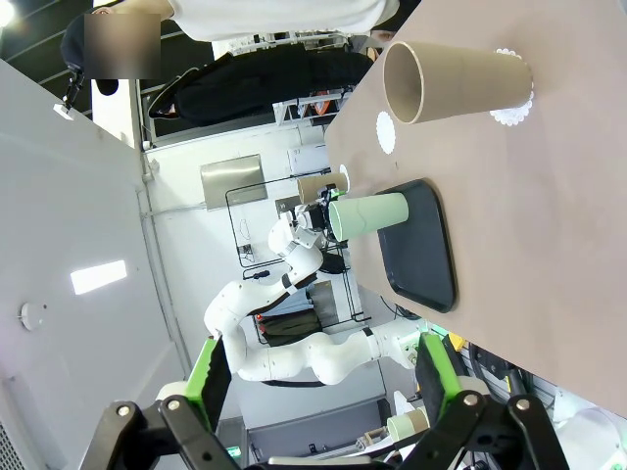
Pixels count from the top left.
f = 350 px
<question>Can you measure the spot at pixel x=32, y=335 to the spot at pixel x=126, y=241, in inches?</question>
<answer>roughly 77.1in</answer>
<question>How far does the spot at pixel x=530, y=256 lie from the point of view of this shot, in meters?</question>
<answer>roughly 0.399m</answer>
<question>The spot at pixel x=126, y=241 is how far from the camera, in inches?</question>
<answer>roughly 136.1in</answer>
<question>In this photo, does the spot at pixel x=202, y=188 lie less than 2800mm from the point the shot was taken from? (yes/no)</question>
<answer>no</answer>
